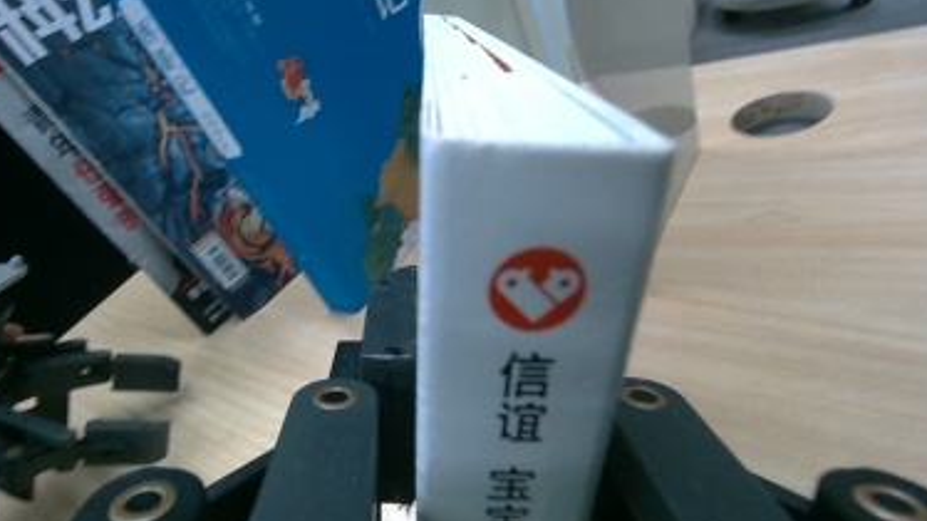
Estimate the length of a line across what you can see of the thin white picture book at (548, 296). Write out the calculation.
Real size ≈ 2.0 cm
Opposite edges: (417, 294), (640, 298)
Size in the image = √((640 - 417)² + (298 - 294)²) = 223 px
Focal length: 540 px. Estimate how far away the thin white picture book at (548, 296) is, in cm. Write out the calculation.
Distance = focal length · real size / size in the image = 540 · 2.0 / 223 = 4.8 cm
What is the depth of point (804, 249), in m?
0.23
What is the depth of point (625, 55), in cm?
22.2
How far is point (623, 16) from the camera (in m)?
0.22
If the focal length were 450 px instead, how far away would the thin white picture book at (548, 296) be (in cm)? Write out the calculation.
Distance = focal length · real size / size in the image = 450 · 2.0 / 223 = 4.0 cm
